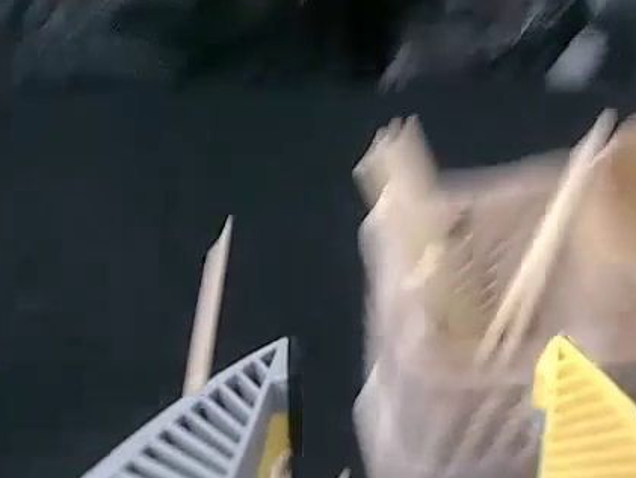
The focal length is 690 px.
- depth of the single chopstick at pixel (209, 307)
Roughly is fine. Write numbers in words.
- thirty-six centimetres
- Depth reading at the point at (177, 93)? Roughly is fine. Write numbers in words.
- forty-three centimetres
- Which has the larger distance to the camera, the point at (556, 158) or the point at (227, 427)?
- the point at (556, 158)
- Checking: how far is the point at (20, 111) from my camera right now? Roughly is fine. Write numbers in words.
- forty-three centimetres
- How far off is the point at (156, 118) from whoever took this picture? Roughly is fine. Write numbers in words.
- forty-two centimetres
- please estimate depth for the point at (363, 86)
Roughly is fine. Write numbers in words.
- forty-three centimetres
